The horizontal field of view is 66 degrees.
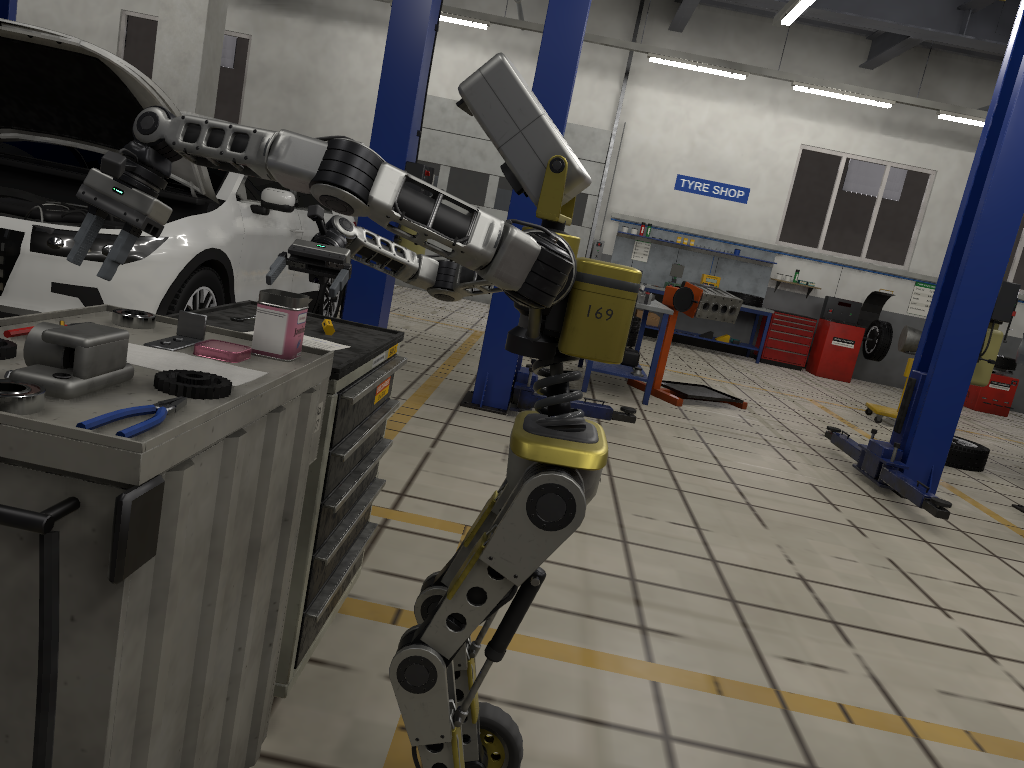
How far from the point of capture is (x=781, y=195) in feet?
41.767

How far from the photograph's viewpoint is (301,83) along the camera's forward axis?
1287.9 centimetres

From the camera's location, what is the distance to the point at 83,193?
1096 mm

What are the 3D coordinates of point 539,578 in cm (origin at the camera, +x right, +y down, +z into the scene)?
(4.7, 33.3, 135.1)

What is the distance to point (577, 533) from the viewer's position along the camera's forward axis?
3513 mm

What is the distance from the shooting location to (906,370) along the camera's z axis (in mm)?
8677

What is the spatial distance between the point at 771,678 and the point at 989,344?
153.80 inches

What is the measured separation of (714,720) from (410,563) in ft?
3.846

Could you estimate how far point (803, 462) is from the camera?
5.923 m

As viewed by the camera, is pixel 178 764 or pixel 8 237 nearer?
pixel 178 764

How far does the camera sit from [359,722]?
1.939m

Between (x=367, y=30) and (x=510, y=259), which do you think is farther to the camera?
(x=367, y=30)

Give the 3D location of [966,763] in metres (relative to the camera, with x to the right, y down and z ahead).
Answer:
(1.325, 1.106, 2.301)

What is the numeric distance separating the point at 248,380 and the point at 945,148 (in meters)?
13.890

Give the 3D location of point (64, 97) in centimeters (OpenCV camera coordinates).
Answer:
(-237.1, -151.8, 418.3)

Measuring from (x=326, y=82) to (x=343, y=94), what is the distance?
1.091 ft

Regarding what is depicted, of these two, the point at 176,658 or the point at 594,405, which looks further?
the point at 594,405

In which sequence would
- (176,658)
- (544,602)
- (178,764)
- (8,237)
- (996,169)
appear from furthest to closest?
(996,169), (8,237), (544,602), (178,764), (176,658)

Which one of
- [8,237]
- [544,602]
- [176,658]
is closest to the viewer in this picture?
[176,658]

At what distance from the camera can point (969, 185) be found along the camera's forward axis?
5368 millimetres

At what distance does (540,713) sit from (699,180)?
11806 millimetres

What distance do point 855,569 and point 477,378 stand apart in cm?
273.5

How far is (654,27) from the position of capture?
1240.3cm
